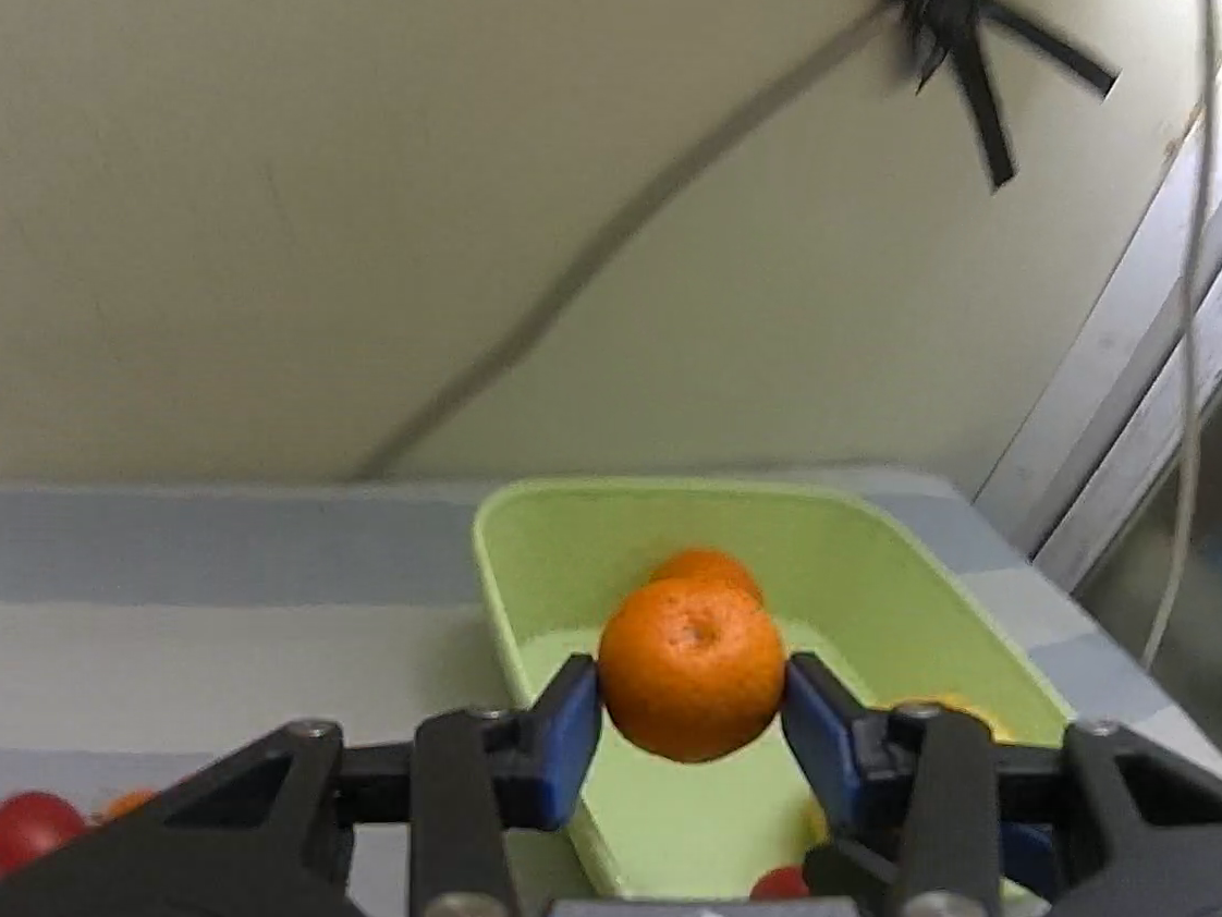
- Camera distance of the orange seen at (693,658)?
- 13.0 cm
- open gripper how much for the orange seen at (693,658)?
- 3.1 cm
- The light green plastic basket seen at (856,594) — depth?
- 32.5 cm
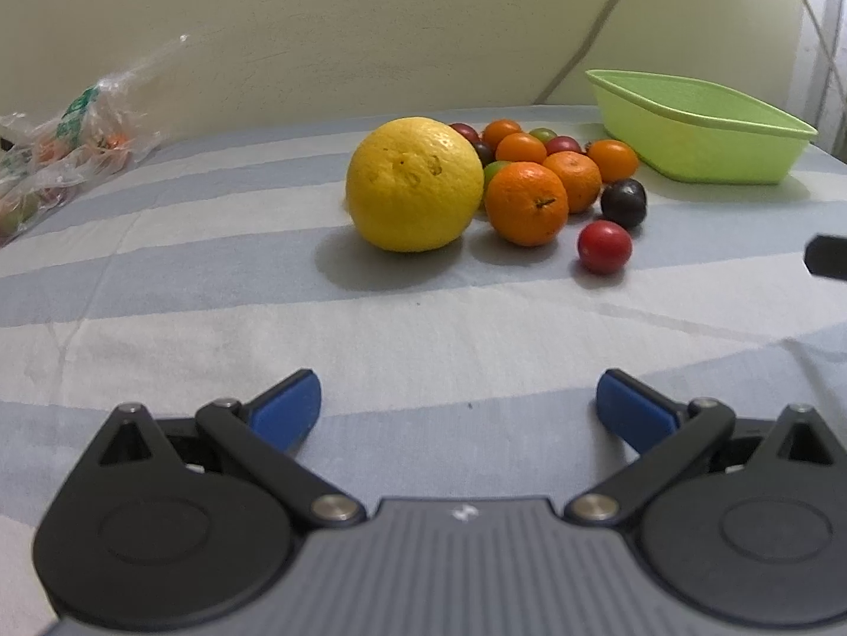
- Camera distance of the yellow lemon seen at (416,175)?
- 19.6 cm
- open gripper how much for the yellow lemon seen at (416,175)?
- 6.7 cm
- The green basket seen at (691,129) — depth?
- 26.4 cm
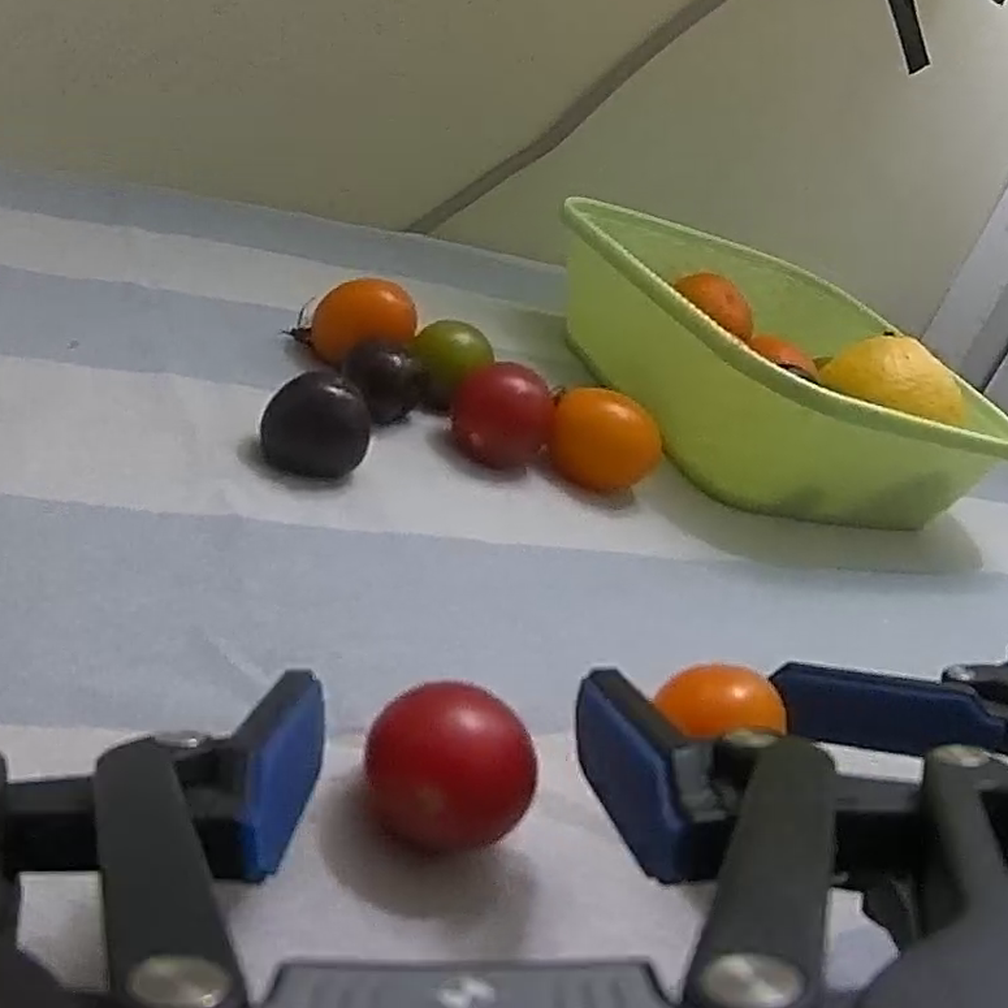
- Camera distance of the lemon seen at (892,370)?
- 33.8 cm
- open gripper how much for the red tomato seen at (444,757)?
- 2.7 cm
- The red tomato seen at (444,757) — depth?
- 14.1 cm
